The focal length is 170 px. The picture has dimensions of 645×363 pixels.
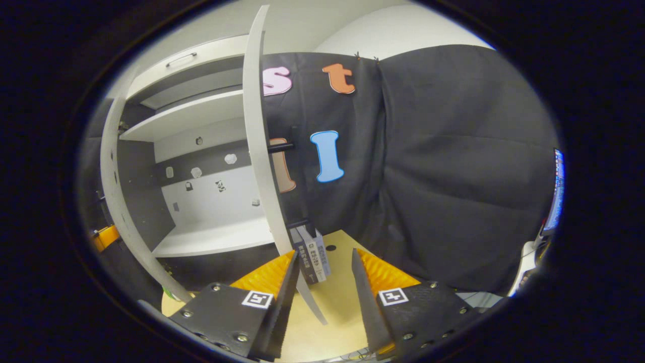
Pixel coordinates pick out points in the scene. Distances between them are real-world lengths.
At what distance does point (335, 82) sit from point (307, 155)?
1.572ft

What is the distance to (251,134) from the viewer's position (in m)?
0.112

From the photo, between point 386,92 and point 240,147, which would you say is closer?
point 240,147

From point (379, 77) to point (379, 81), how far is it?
33 mm

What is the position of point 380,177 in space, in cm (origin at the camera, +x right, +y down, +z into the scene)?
(33.0, -5.1, 88.9)

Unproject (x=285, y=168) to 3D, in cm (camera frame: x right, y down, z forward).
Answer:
(-17.2, -8.7, 71.3)

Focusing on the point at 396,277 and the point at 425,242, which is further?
the point at 425,242

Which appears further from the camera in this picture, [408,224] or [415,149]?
[408,224]

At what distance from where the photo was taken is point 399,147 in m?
0.734

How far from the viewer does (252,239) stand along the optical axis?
0.404 meters

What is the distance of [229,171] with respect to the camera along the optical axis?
505 mm

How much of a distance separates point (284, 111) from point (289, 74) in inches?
10.01

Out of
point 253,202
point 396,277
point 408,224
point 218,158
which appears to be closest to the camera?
point 396,277

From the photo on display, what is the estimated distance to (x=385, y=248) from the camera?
1.041 metres

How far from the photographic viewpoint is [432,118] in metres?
0.525

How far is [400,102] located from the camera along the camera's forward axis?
2.116 ft

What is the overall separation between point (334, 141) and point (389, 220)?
0.647 m

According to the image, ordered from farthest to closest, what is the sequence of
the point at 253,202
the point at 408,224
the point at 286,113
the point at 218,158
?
the point at 408,224
the point at 286,113
the point at 253,202
the point at 218,158

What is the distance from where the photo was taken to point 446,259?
1.860 feet

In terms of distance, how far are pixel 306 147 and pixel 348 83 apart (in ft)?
1.597

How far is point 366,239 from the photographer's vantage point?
1054mm

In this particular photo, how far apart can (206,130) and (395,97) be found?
87.6 centimetres

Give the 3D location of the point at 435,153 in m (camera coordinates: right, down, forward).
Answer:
(0.482, -0.159, 0.560)
